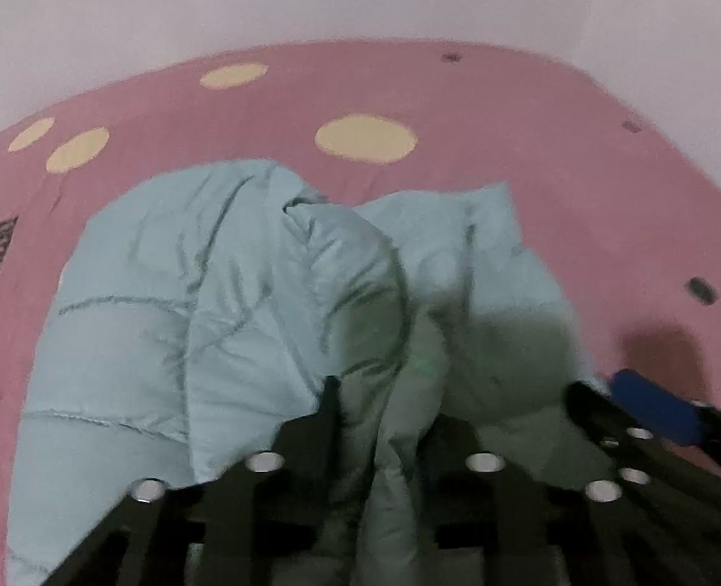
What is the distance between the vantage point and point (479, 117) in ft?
1.43

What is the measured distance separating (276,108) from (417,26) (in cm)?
44.6

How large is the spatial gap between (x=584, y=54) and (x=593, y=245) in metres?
0.79

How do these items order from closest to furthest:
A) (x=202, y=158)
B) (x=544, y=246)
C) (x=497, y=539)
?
(x=497, y=539)
(x=544, y=246)
(x=202, y=158)

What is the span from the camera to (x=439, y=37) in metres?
0.68

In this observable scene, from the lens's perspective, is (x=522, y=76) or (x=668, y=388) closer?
(x=668, y=388)

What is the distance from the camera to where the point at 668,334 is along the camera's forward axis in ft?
0.76

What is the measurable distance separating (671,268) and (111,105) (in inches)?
30.75

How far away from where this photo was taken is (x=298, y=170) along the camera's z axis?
0.34 metres

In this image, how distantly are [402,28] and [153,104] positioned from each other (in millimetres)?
500

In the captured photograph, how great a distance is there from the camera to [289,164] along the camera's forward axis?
347 mm

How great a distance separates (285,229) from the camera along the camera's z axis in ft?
0.53

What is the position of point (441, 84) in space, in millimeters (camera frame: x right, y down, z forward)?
(115, -308, 503)

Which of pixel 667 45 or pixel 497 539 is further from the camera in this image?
pixel 667 45

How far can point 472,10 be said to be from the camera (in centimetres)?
63.2

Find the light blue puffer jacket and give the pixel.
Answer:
(178,329)

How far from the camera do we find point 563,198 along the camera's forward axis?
333mm

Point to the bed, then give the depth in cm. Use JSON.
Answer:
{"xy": [505, 109], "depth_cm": 46.3}

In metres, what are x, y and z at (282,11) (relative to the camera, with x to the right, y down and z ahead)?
(-0.154, -0.527, 0.576)
